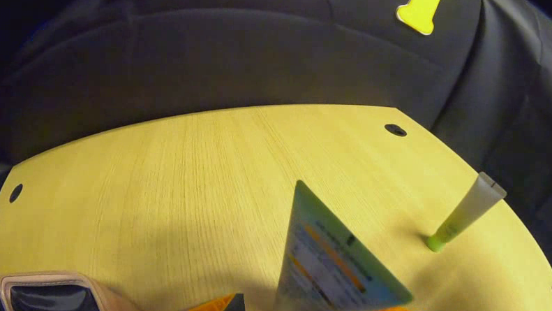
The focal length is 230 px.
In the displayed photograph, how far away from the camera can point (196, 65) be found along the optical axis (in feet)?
1.127

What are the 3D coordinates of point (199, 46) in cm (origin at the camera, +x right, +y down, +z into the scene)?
(-12.9, -20.9, 31.5)

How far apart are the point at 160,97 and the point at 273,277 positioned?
381mm

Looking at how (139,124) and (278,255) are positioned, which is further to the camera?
(139,124)

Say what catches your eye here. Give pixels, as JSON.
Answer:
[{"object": "slim green tube", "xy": [467, 212]}, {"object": "wooden table", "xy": [147, 184]}, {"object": "large tube", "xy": [328, 269]}, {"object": "pink suitcase", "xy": [57, 305]}]

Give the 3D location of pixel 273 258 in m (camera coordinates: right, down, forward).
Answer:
(-0.004, 0.108, 0.190)

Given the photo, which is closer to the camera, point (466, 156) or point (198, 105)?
point (198, 105)

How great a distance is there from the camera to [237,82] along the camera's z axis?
40.0 centimetres

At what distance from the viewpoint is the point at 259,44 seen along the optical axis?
13.55 inches

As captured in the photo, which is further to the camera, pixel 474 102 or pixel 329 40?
pixel 474 102

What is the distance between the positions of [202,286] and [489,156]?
850mm

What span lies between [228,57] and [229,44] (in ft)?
0.097

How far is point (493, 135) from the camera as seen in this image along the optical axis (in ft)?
1.542

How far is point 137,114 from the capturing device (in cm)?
37.4

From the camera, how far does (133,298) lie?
0.137 m

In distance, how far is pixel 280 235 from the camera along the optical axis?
21.3 centimetres

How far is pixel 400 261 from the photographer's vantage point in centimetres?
19.3

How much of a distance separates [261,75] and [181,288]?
0.390m
